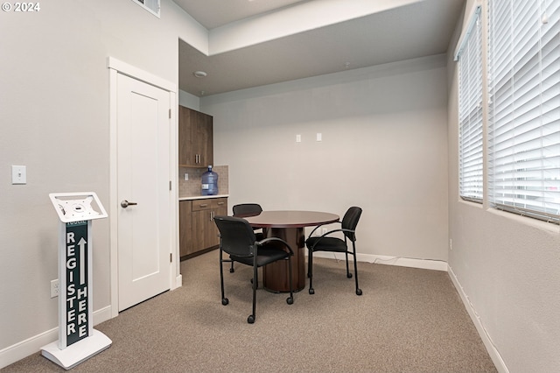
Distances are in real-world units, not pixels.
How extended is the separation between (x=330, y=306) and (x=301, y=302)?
0.28 m

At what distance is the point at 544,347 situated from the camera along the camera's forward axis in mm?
1146

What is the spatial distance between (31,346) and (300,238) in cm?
226

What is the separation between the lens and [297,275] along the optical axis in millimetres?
2879

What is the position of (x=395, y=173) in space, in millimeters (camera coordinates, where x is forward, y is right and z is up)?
(3830, 1621, 179)

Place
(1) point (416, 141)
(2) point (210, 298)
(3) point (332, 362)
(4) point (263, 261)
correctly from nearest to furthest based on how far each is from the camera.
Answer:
(3) point (332, 362) → (4) point (263, 261) → (2) point (210, 298) → (1) point (416, 141)

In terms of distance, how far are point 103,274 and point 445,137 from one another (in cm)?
411

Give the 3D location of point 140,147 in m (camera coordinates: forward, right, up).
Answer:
(2.63, -1.35, 0.38)

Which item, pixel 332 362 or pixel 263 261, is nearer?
pixel 332 362

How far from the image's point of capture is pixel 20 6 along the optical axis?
5.95 feet

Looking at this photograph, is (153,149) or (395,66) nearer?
(153,149)

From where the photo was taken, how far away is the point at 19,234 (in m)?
1.81

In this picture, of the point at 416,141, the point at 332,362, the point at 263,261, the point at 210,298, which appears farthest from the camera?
the point at 416,141

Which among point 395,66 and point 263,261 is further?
point 395,66

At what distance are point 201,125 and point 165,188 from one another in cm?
223

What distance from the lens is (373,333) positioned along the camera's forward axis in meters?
2.07

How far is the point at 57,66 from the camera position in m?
1.99

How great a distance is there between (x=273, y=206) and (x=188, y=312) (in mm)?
2431

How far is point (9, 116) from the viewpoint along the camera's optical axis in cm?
175

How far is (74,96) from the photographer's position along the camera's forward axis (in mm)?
2100

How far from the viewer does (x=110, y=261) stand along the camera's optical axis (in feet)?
7.75

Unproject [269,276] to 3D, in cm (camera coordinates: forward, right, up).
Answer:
(290, -11, -96)

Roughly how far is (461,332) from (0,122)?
351 cm
